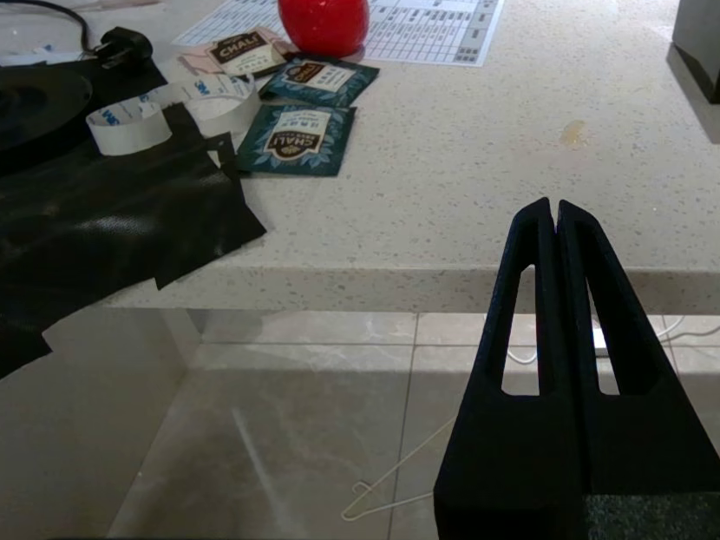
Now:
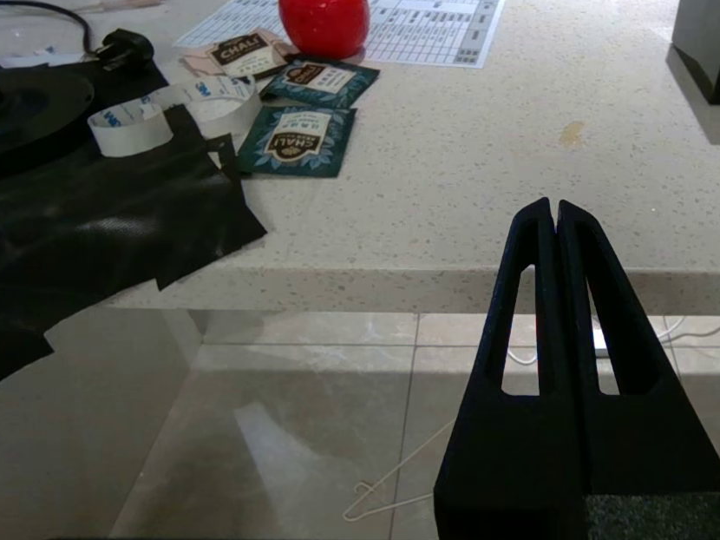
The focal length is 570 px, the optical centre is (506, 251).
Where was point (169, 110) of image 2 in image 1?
[168, 109]
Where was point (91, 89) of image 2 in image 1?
[89, 88]
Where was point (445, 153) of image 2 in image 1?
[445, 152]
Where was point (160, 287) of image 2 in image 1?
[158, 287]
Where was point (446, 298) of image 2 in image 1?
[447, 297]
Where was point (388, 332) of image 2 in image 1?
[387, 331]
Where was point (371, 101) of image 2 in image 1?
[371, 99]
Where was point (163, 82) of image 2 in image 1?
[162, 81]
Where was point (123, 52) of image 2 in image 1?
[121, 50]
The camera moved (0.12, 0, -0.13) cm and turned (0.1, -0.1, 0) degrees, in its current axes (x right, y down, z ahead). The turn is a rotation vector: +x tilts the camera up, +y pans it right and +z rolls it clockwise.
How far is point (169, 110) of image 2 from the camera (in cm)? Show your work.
Match in image 1: (168, 109)
Lens distortion: small
With the camera's turn undone = (168, 109) rotated by (-0.1, 0.1, 0) degrees = (169, 110)
Parallax in x = 169 - 169 = 0 px, too small to triangulate
Depth ≈ 44.8 cm
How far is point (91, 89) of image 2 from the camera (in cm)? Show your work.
Match in image 1: (89, 88)
Lens distortion: small
With the camera's turn undone = (89, 88) rotated by (-0.1, 0.1, 0) degrees = (91, 89)
Parallax in x = 91 - 91 = 0 px, too small to triangulate
Depth ≈ 44.2 cm
